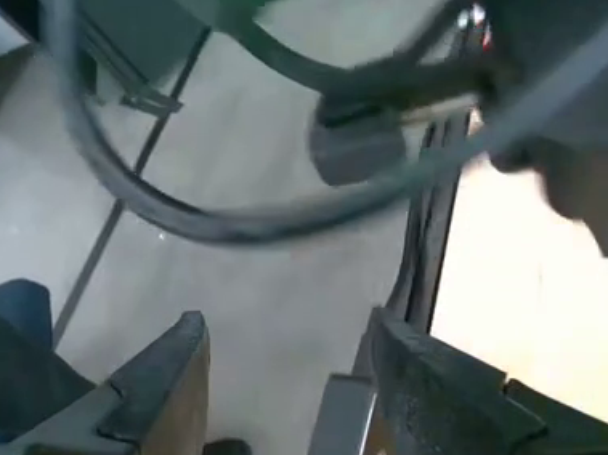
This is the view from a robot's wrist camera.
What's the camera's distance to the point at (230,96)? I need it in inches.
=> 81.0 inches
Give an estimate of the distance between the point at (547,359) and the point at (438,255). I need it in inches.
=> 3.2 inches
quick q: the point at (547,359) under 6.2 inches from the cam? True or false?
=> false
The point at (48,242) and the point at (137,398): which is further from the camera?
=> the point at (48,242)
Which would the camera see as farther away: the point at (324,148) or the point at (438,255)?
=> the point at (438,255)
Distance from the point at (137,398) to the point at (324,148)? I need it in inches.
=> 5.0 inches
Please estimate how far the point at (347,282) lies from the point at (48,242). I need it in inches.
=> 55.5 inches
